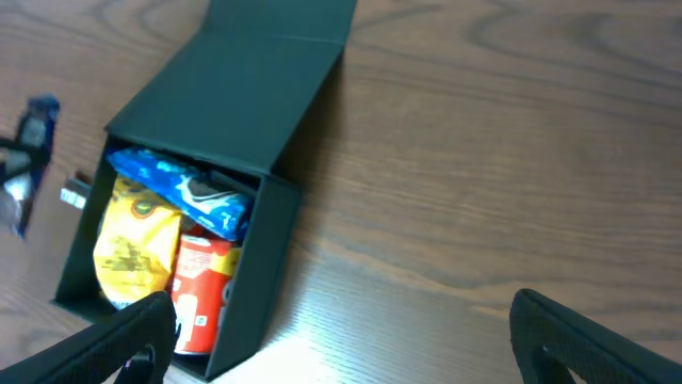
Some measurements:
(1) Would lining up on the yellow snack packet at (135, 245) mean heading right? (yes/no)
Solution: No
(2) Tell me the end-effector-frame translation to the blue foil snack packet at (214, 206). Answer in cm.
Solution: Left 10.8 centimeters, then down 6.6 centimeters, then forward 19.5 centimeters
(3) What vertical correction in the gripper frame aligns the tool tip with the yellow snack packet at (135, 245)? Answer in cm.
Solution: Down 11.8 centimeters
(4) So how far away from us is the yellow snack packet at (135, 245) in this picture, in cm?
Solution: 33.7 centimeters
